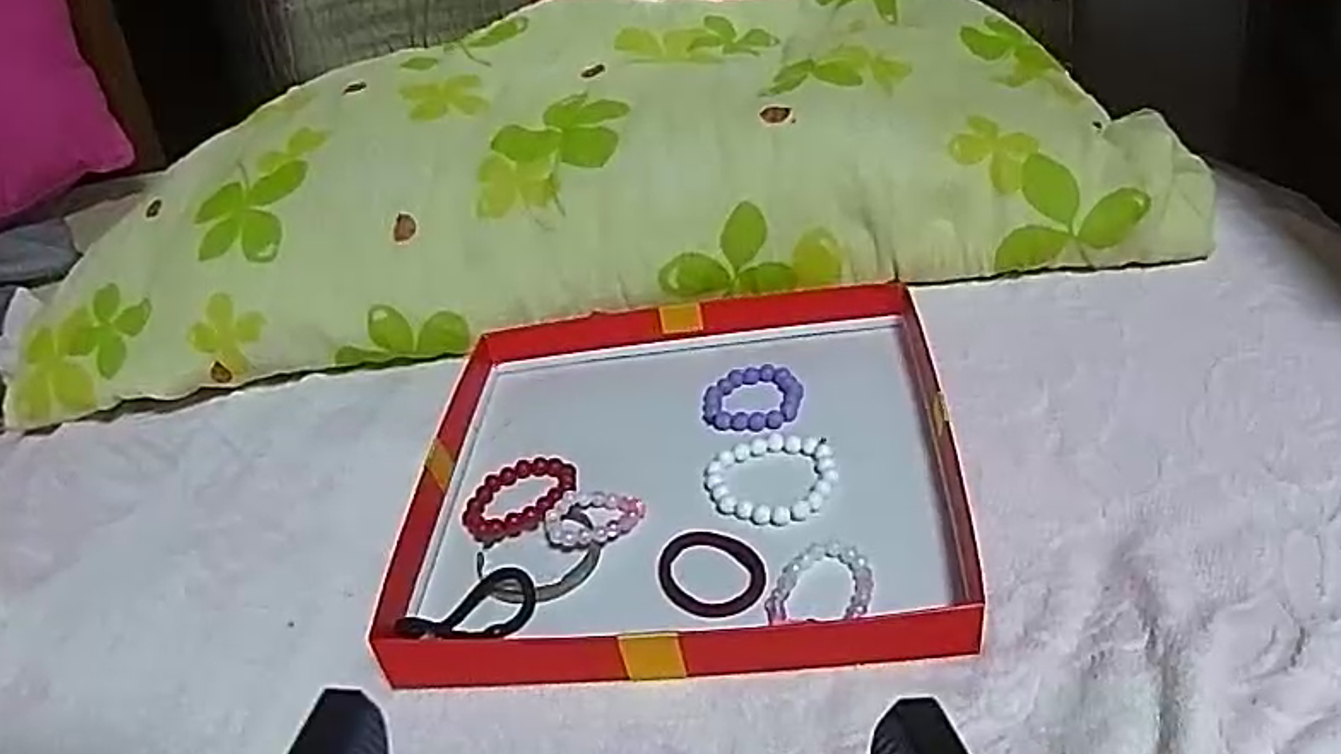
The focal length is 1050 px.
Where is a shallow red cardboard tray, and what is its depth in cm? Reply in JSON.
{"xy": [508, 662], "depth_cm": 44.5}
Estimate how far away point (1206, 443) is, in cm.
49.5
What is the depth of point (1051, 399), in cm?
55.1
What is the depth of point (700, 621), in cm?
46.0
